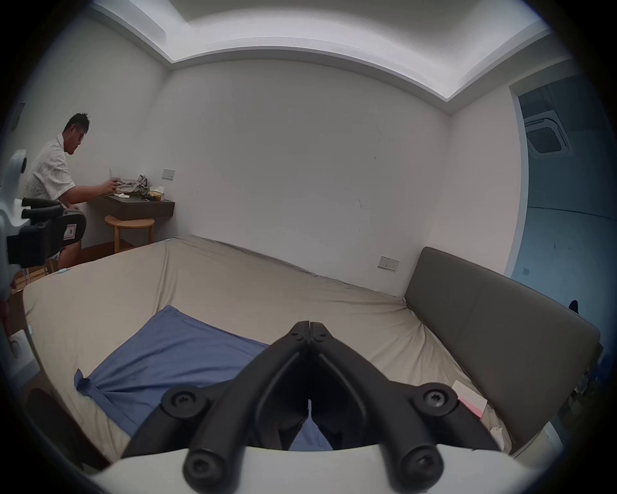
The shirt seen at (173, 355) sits 37.2cm from the camera.
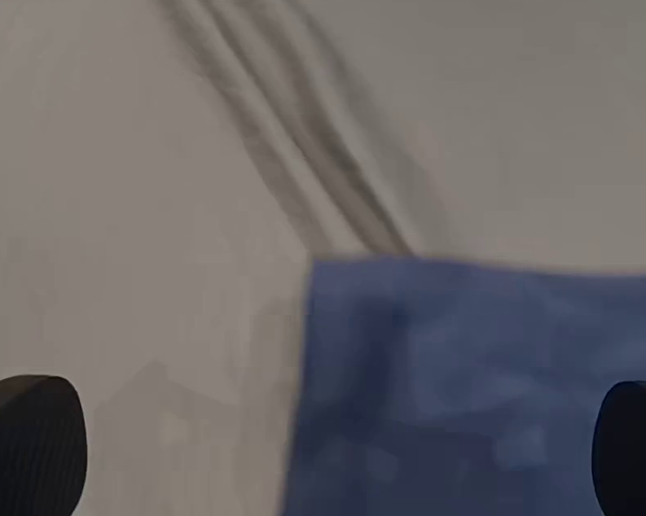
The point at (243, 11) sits 28.2cm from the camera.
